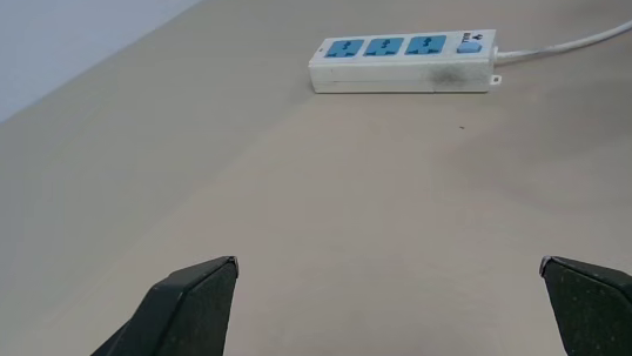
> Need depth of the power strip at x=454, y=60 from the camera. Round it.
38 centimeters.
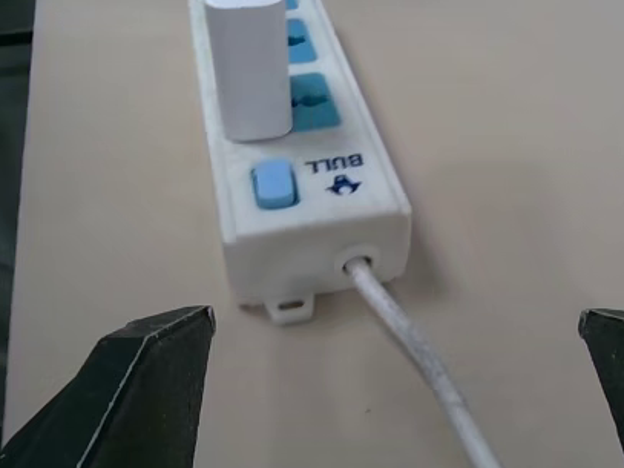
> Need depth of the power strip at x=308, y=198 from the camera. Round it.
18 centimeters.
